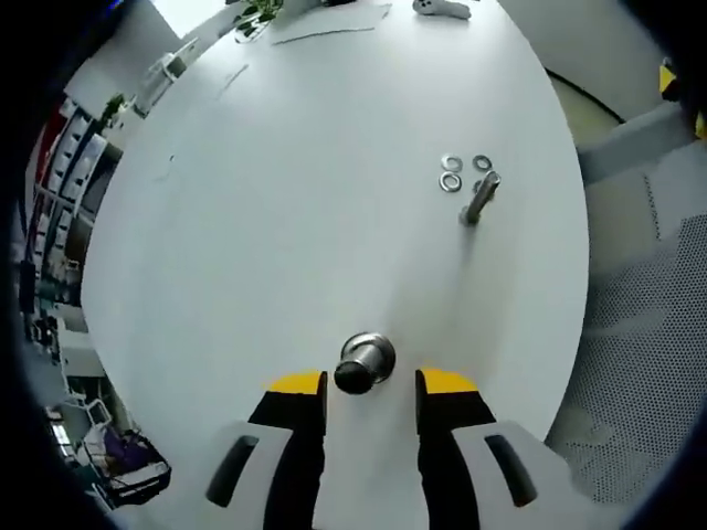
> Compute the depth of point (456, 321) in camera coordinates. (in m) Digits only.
0.158
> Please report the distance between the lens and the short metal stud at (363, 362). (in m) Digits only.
0.106
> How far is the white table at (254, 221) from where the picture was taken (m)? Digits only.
0.200
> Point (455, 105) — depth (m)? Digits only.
0.197
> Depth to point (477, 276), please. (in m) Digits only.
0.162
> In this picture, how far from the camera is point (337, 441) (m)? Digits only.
0.150
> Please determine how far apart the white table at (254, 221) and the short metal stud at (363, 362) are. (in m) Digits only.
0.168
